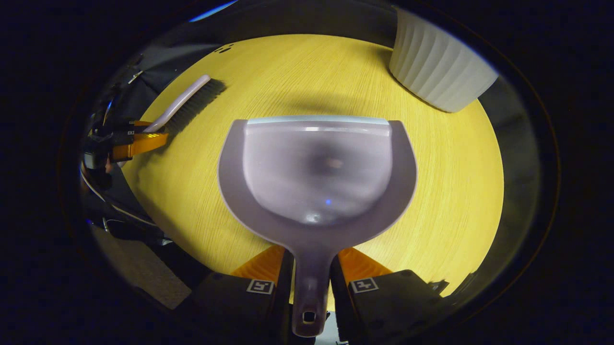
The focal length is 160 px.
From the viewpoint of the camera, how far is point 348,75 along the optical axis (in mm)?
220

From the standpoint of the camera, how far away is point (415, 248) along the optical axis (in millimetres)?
151

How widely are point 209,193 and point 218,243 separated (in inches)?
3.25

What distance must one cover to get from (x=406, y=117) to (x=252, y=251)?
32.3cm

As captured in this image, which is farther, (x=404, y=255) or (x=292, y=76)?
(x=292, y=76)

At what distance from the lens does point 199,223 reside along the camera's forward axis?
0.178m

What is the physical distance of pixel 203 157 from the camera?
20.0 cm

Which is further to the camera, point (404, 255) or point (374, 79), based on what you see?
point (374, 79)

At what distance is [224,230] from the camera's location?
0.174 m

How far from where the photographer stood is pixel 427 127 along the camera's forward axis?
19.1 centimetres

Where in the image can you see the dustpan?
(316, 177)

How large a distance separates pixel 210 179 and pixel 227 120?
113 mm

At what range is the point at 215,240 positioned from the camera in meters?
0.171

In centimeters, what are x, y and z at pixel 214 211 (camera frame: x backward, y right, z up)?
(-18.1, -13.1, -5.5)

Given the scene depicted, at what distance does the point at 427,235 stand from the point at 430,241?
0.048 feet

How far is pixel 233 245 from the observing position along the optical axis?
169mm

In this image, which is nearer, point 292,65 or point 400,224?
point 400,224

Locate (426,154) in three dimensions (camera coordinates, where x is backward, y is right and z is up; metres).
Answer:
(-0.183, 0.182, 0.038)
